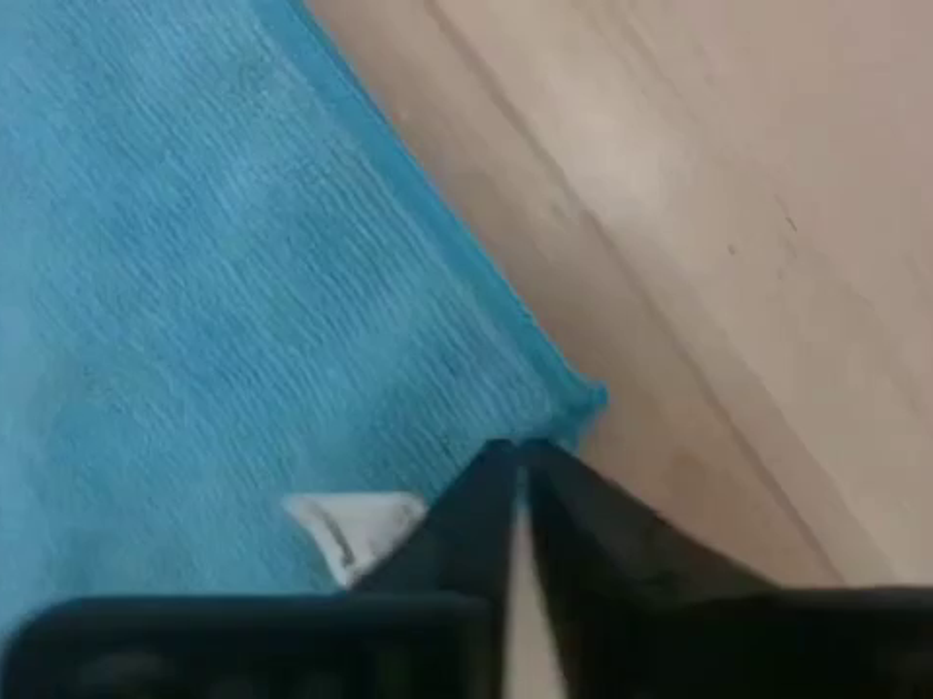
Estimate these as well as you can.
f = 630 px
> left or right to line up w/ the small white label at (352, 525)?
left
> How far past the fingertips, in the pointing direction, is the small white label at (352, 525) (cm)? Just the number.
0.7
